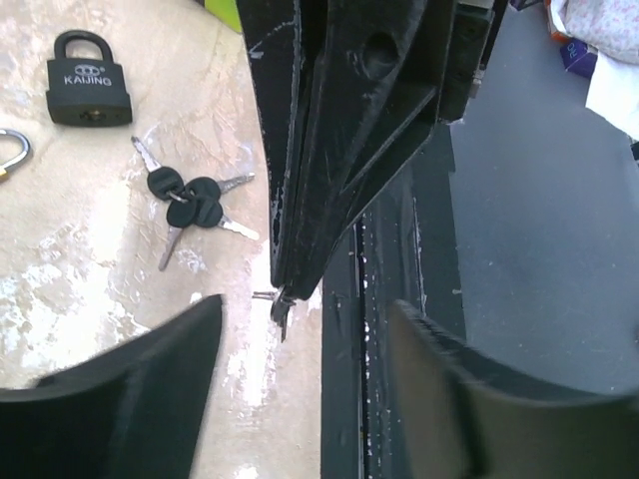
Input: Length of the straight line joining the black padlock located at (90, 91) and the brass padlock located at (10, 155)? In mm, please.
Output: 75 mm
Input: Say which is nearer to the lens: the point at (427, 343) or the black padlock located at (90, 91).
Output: the point at (427, 343)
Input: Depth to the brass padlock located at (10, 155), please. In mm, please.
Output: 286 mm
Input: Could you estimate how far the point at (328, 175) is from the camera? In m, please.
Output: 0.103 m
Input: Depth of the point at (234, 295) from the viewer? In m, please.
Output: 0.318 m
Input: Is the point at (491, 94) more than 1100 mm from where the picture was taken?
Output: no
